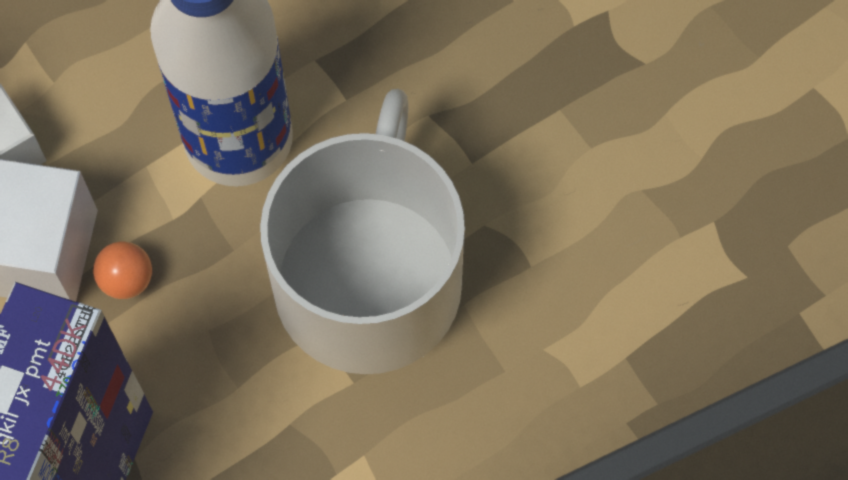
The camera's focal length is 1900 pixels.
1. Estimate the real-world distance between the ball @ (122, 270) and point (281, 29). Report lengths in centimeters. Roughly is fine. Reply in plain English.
Straight line: 16 centimetres.
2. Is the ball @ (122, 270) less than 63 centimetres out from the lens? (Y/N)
N
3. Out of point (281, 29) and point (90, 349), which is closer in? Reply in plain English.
Point (90, 349), by the look of it.
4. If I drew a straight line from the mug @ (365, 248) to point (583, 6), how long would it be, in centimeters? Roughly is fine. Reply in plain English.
It's about 17 centimetres.
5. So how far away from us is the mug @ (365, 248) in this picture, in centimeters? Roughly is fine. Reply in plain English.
Roughly 92 centimetres.
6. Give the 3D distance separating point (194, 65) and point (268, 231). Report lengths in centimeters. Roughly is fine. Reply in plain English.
Roughly 8 centimetres.
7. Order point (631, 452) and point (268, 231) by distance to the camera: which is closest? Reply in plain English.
Point (631, 452) is nearer the lens.
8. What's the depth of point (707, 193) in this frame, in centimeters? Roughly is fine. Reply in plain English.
Its depth is about 93 centimetres.
